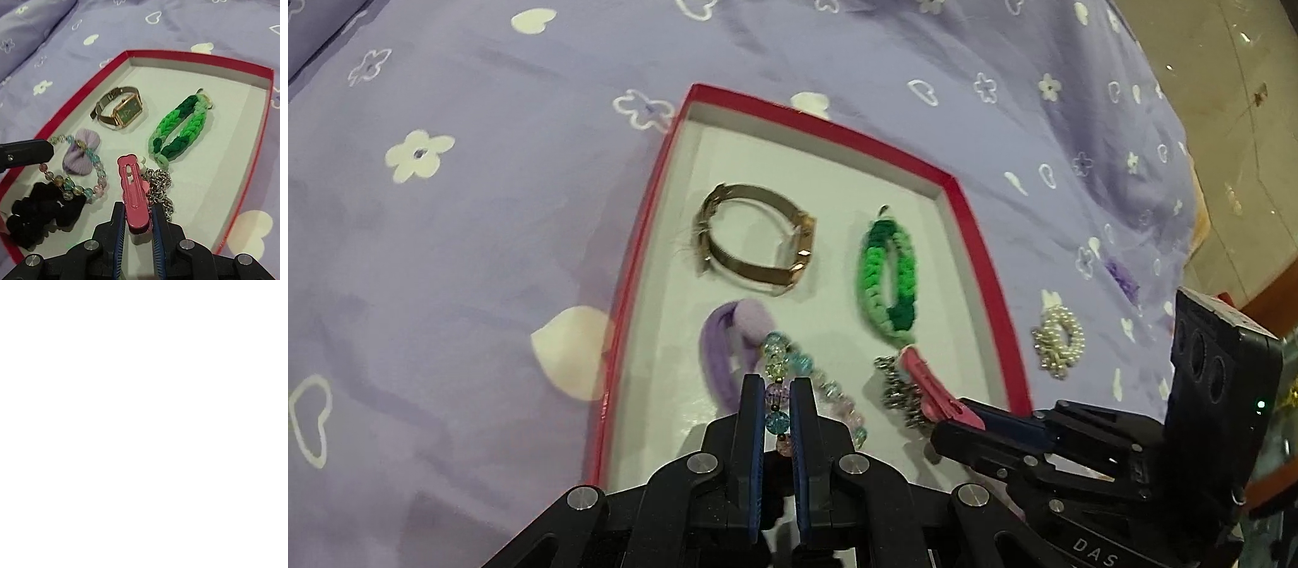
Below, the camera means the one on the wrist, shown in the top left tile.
**Question:** width of the pink hair clip at (132, 190)? Use meters. Digits only.
**Answer:** 0.018

**Question:** The pink hair clip at (132, 190) or the purple bedspread at (195, 6): which one is nearer the camera?
**Answer:** pink hair clip

